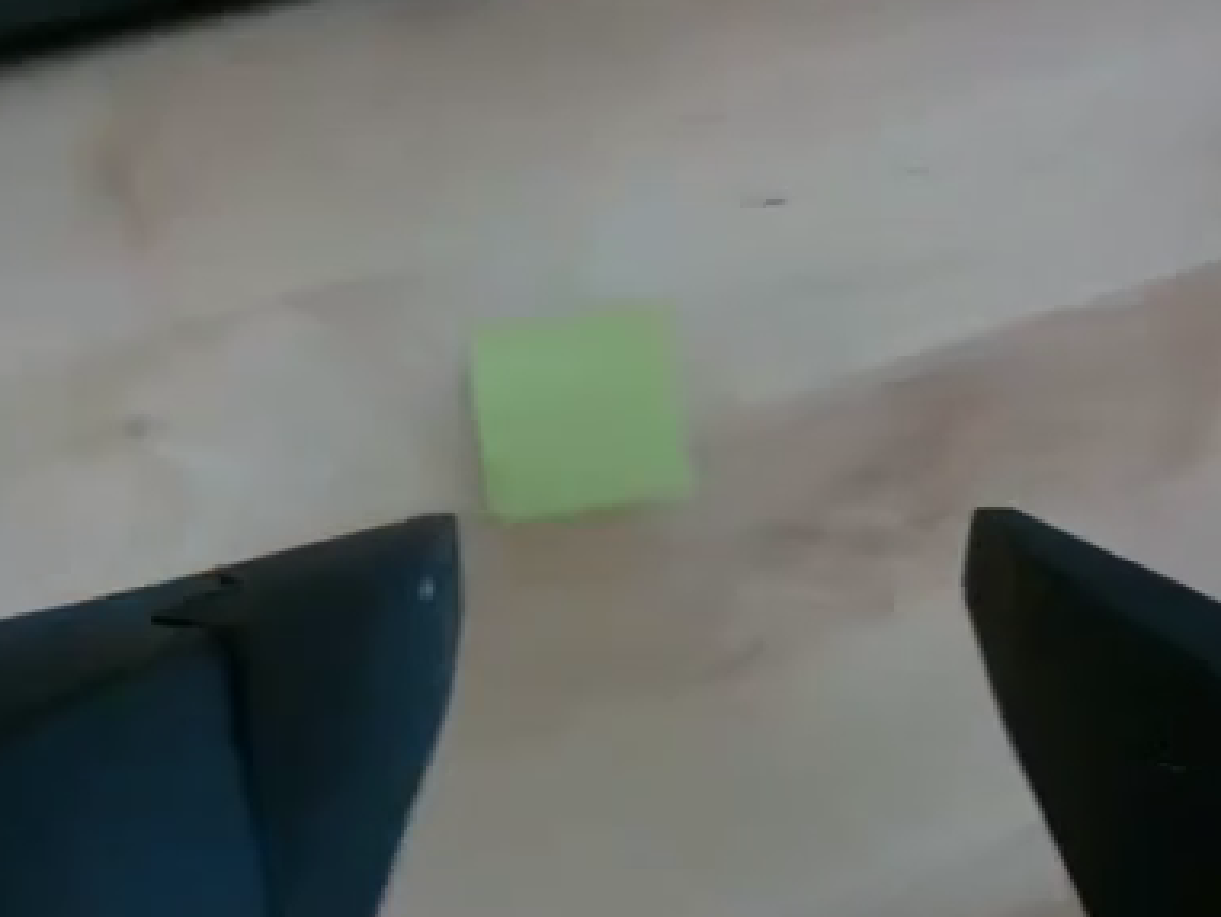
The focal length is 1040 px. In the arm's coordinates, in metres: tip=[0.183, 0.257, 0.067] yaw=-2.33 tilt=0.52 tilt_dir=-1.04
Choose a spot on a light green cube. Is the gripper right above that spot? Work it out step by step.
Light green cube: pixel (584, 418)
Going straight down, the gripper lands at: (615, 549)
Offset right in the image ≈ -0.008 m
Offset up in the image ≈ 0.020 m
Image right, in the arm's axes = (cos(yaw), sin(yaw)) = (cos(-2.33), sin(-2.33)) = (-0.688, -0.725)
Image up, in the arm's axes = (-sin(yaw), cos(yaw)) = (0.725, -0.688)
Move = offset right * image right + offset up * image up = -0.008 * (-0.688, -0.725) + 0.020 * (0.725, -0.688) = (0.020, -0.008) m
New position = tip + move = (0.183, 0.257) + (0.020, -0.008) = (0.203, 0.249) m
Distance to move = sqrt(0.020^2 + (-0.008)^2) = 0.022 m
Lined up (within 0.02 m)? 0.022 >= 0.02, so no
